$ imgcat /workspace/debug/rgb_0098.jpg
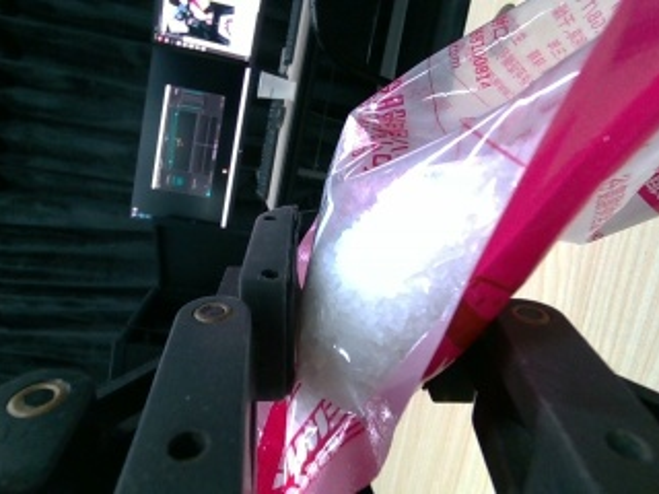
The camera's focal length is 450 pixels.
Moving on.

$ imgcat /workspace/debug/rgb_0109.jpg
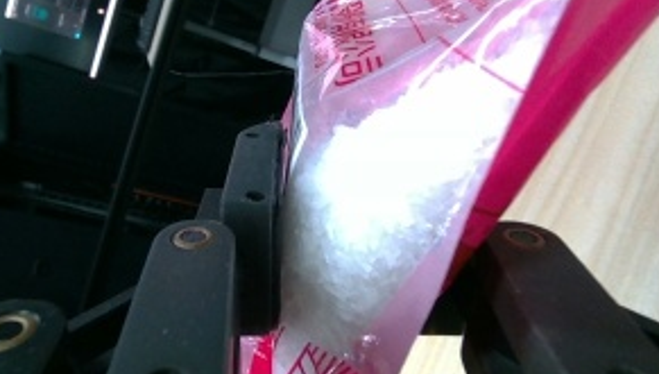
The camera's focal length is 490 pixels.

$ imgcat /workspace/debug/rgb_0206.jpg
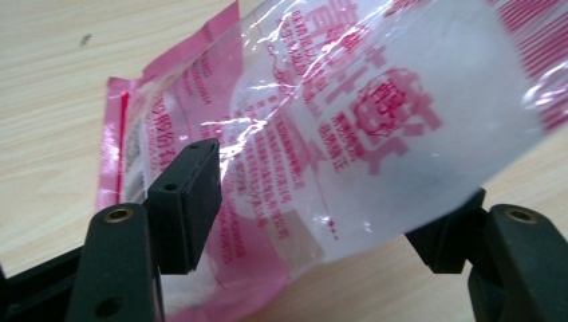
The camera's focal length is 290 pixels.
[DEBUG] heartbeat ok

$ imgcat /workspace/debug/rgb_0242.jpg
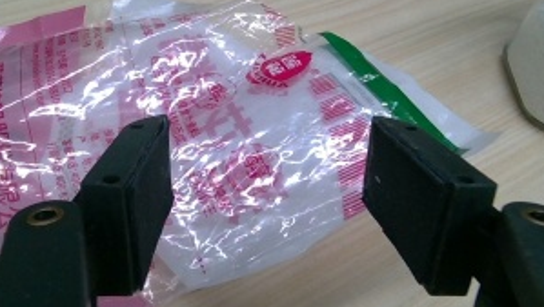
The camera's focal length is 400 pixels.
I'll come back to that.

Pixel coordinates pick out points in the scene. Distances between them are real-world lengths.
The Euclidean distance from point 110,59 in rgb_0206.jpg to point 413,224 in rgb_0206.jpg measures 236 mm.
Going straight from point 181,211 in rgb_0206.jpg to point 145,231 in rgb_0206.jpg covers 9 mm.
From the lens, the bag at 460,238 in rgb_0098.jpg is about 69 mm away.
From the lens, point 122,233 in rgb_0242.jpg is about 72 mm away.
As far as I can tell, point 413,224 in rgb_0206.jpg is 76 mm from the camera.
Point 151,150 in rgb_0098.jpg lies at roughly 1726 mm from the camera.
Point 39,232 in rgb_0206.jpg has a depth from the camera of 148 mm.
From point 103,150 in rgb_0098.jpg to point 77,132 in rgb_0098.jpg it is 151 mm.
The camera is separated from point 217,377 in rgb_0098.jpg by 61 mm.
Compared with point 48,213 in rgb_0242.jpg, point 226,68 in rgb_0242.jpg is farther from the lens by 102 mm.
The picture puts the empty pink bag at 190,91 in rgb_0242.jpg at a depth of 163 mm.
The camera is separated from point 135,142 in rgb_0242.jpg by 86 mm.
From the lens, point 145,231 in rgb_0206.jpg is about 63 mm away.
